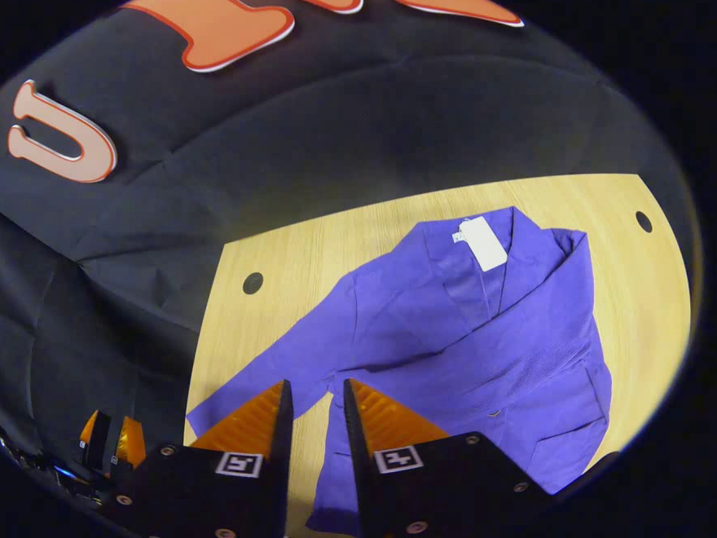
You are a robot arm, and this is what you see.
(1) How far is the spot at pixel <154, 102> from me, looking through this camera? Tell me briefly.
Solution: The distance between the lens and the spot at pixel <154, 102> is 6.9 in.
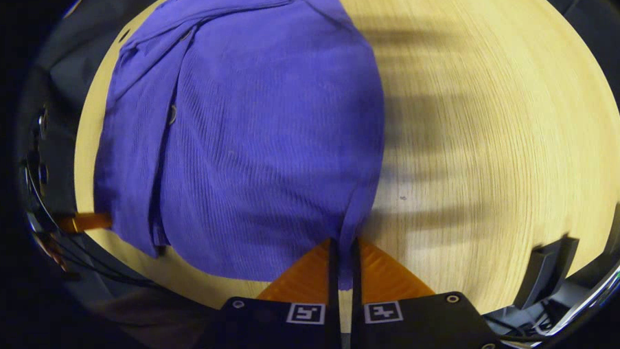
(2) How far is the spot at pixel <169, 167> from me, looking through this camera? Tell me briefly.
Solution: The distance between the lens and the spot at pixel <169, 167> is 6.8 in.
